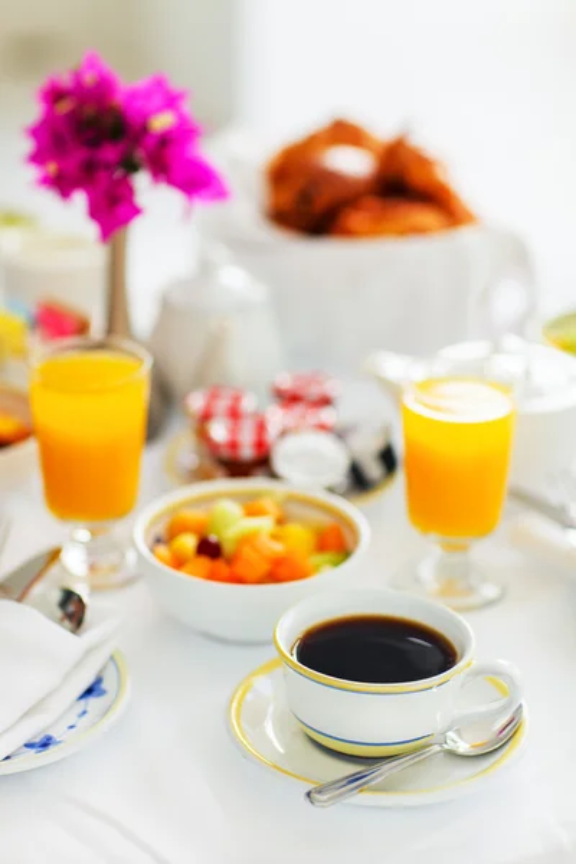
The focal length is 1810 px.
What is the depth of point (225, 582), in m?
1.01
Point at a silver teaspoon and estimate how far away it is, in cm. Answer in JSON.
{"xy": [409, 759], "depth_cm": 87.6}
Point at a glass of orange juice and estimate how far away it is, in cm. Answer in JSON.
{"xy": [91, 447], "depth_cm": 110.2}
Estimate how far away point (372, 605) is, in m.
0.95
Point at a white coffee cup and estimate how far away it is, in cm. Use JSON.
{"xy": [386, 702], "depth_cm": 87.1}
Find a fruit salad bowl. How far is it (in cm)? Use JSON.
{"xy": [246, 553], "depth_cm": 101.9}
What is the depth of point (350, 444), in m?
1.22
